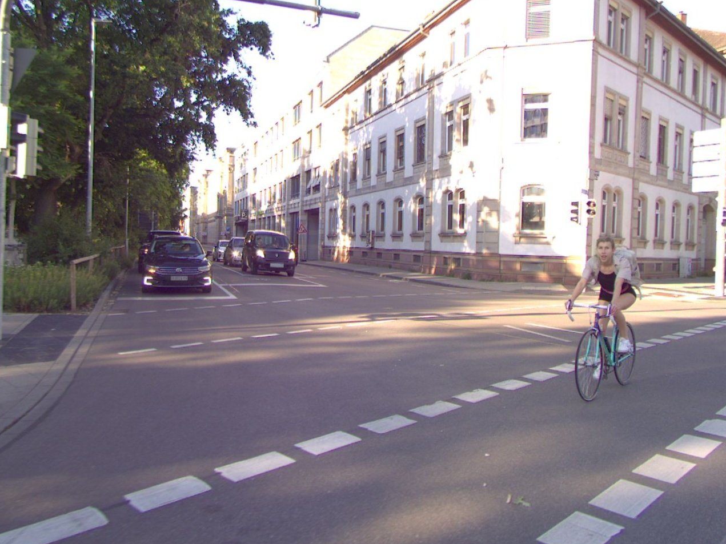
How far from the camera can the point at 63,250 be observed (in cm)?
1372

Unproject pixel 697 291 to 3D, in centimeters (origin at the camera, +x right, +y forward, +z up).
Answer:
(1160, 2136, -64)

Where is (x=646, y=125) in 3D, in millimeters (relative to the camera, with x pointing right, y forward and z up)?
(13010, 27666, 6588)

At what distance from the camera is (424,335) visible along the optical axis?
357 inches

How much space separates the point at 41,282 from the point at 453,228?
1941 centimetres

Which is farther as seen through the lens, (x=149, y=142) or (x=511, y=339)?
(x=149, y=142)

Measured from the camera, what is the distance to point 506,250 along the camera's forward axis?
2395 centimetres

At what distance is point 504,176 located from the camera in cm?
2380

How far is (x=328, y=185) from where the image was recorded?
44508mm

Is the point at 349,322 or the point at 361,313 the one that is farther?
the point at 361,313

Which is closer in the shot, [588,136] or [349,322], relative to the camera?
[349,322]

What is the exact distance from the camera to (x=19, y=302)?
10.1m

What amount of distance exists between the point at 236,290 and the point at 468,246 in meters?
13.2

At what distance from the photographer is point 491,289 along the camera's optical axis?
2012 cm

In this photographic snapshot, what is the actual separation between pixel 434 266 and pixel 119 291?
17.2 meters

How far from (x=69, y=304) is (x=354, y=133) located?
3103 centimetres

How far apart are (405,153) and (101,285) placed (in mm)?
21542

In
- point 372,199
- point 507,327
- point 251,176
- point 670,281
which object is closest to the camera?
point 507,327

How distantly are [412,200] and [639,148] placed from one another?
1070 cm

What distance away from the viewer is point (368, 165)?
3767cm

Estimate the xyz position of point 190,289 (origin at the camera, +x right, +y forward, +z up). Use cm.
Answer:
(-469, 1501, -45)

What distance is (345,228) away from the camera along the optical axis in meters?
40.9

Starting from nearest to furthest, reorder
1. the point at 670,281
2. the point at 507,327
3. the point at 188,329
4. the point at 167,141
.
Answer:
the point at 188,329
the point at 507,327
the point at 670,281
the point at 167,141
